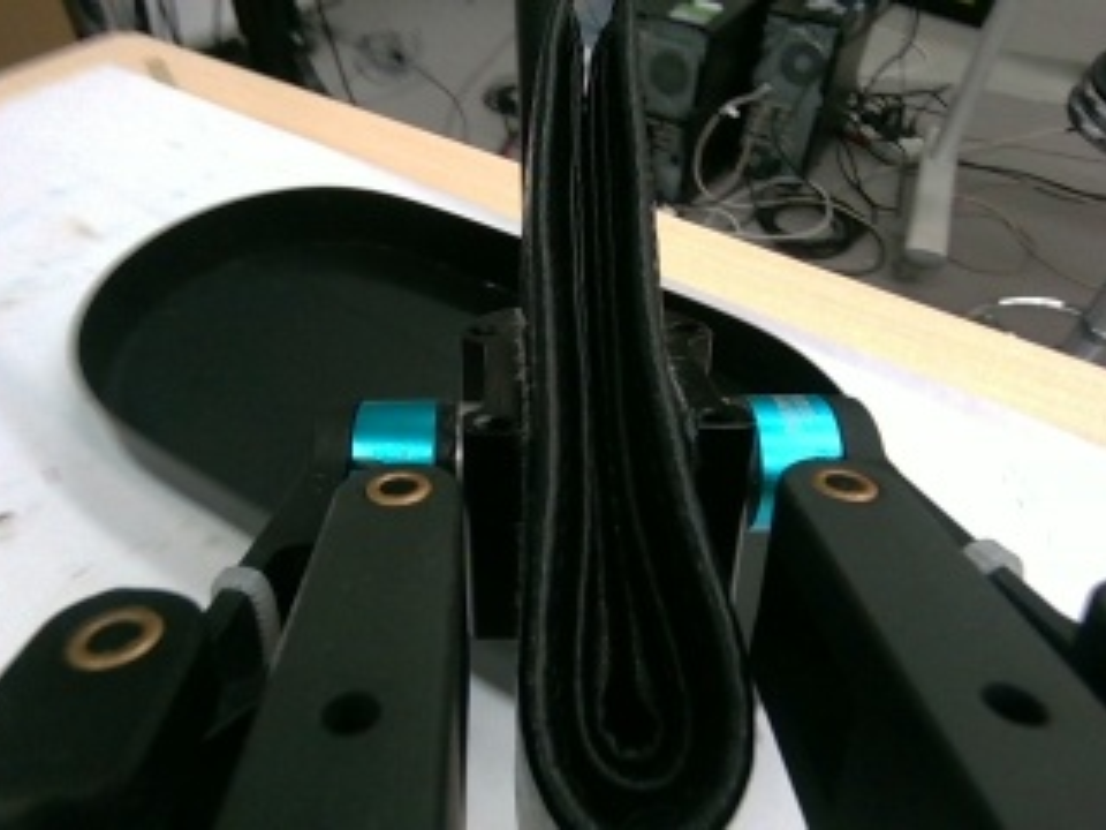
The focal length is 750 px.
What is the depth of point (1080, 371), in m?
0.319
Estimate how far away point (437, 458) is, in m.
0.089
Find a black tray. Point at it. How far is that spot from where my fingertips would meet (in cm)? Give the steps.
Where the fingertips would meet: pixel (576, 458), depth ≈ 11.2 cm
Black tray: pixel (288, 312), depth ≈ 32.2 cm
Forward = object depth - fingertip depth = 32.2 - 11.2 = 21.0 cm
Right of the fingertips ≈ -10.7 cm
Down from the fingertips ≈ -5.0 cm
Total distance = sqrt(forward^2 + right^2 + down^2) = sqrt(21.0^2 + (-10.7)^2 + (-5.0)^2) = 24.1 cm
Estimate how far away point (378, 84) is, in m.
1.914
